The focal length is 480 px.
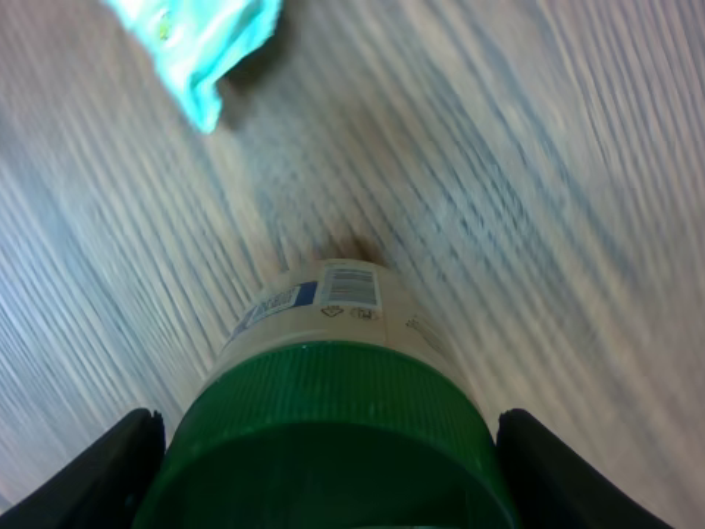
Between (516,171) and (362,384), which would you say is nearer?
(362,384)

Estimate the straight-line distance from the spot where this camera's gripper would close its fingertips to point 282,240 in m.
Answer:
0.10

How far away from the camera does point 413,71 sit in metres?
0.17

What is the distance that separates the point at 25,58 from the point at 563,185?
203mm

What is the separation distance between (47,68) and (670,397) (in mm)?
277

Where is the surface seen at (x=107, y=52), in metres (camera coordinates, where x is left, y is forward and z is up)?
(0.088, 0.167, 0.076)

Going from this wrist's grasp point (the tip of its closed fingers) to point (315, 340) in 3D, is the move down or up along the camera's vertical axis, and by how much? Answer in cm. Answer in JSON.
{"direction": "up", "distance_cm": 2.0}

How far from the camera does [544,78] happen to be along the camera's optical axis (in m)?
0.17

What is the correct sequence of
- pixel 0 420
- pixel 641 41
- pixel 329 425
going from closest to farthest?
1. pixel 329 425
2. pixel 641 41
3. pixel 0 420

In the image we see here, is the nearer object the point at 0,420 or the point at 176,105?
the point at 176,105

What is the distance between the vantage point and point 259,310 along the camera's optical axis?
12.1cm

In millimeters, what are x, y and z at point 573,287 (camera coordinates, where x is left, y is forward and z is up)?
(-88, 190, -9)

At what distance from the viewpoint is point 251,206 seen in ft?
0.59

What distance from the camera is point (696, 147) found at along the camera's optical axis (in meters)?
0.18

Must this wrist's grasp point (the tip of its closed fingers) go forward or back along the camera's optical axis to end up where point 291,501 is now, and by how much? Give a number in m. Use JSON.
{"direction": "back", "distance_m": 0.020}

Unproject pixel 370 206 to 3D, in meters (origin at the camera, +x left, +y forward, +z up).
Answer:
(-0.007, 0.181, 0.022)

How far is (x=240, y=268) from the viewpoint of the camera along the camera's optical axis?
186mm

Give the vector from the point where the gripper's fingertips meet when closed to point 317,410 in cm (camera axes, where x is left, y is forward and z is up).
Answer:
(0.3, -2.3, 1.2)

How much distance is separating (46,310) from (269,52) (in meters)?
0.14

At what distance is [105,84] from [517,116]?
0.15 meters

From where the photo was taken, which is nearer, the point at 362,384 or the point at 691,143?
the point at 362,384

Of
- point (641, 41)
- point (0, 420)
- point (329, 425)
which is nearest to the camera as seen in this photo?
point (329, 425)

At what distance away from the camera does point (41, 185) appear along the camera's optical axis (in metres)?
0.18

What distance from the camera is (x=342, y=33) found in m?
0.17

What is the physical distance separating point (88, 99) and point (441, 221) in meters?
0.14

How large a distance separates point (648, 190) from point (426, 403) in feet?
0.50

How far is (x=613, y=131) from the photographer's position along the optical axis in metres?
0.18
